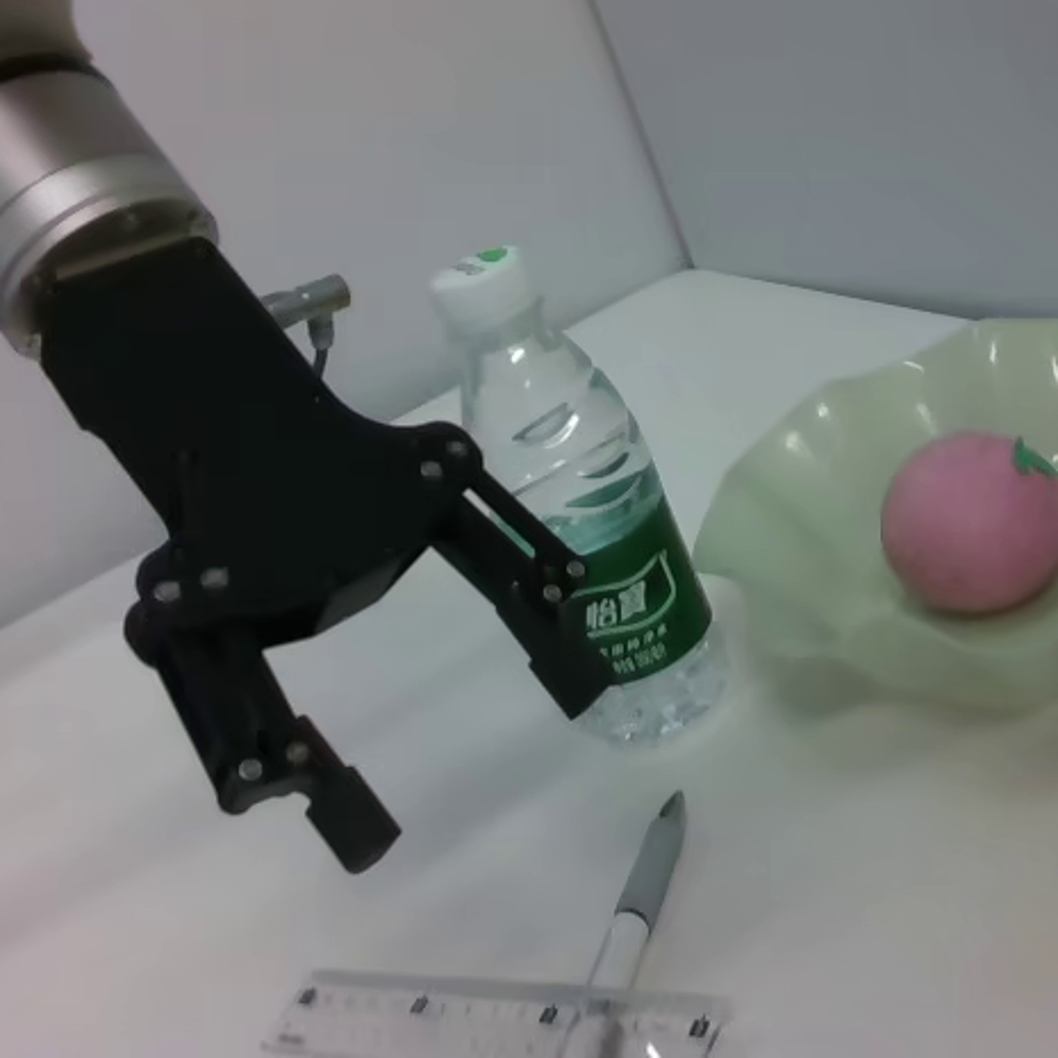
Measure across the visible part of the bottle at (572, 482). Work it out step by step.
True span: about 17.6 cm
Opposite edges: (484, 254), (670, 731)
Apparent span = sqrt((670 - 484)^2 + (731 - 254)^2) = 512 px
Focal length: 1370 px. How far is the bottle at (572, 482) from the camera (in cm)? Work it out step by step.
Depth = focal length * true span / apparent span = 1370 * 17.6 / 512 = 47.1 cm
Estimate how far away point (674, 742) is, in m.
0.481
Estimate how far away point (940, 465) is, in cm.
46.8
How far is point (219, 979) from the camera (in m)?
0.456
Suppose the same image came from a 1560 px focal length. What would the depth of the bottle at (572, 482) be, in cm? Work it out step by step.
Depth = focal length * true span / apparent span = 1560 * 17.6 / 512 = 53.6 cm
